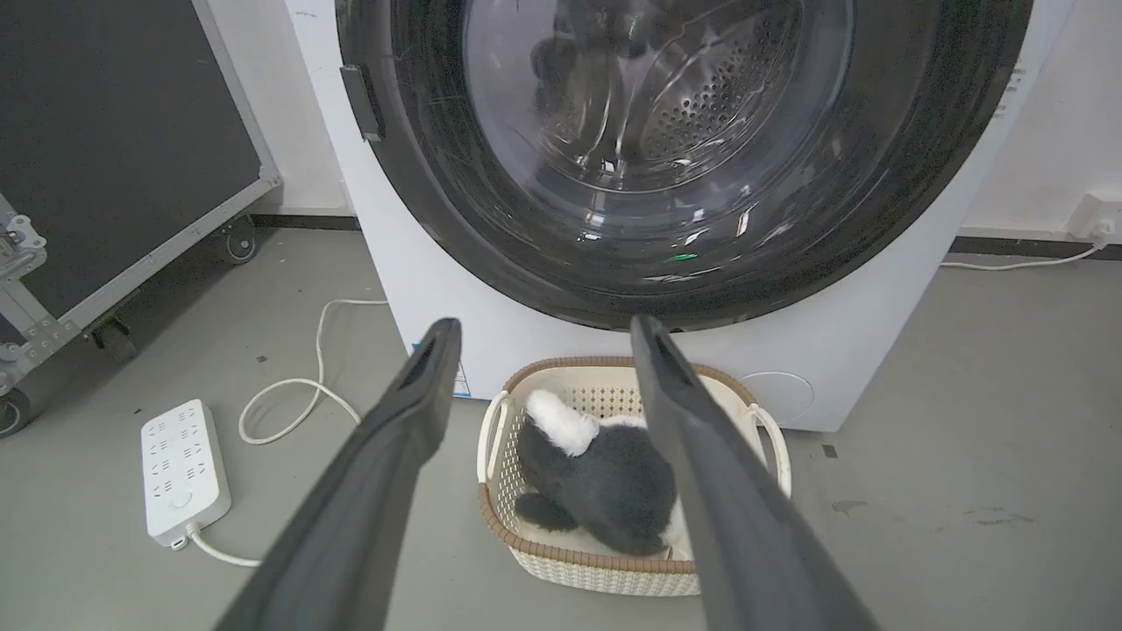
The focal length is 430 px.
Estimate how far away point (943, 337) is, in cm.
75.1
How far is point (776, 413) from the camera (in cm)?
57.4
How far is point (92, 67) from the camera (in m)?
0.665
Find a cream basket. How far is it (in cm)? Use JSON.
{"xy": [593, 384], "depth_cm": 55.6}
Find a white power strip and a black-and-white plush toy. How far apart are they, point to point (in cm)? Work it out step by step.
White power strip: at (185, 474), depth ~ 59.0 cm
Black-and-white plush toy: at (598, 474), depth ~ 46.5 cm
Gap across the image ~ 58.0 cm
Depth gap = 59.0 - 46.5 = 12.5 cm
Distance = sqrt(gap across the image**2 + depth gap**2) = sqrt(58.0**2 + 12.5**2) = 59.3 cm
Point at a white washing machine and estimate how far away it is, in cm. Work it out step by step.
Pixel: (699, 163)
Edge pixels: (358, 215), (964, 215)
Size in pixels = 964 - 358 = 606 px
Real size ~ 59.8 cm
Depth = focal length * real size / size in pixels = 430 * 59.8 / 606 = 42.4 cm
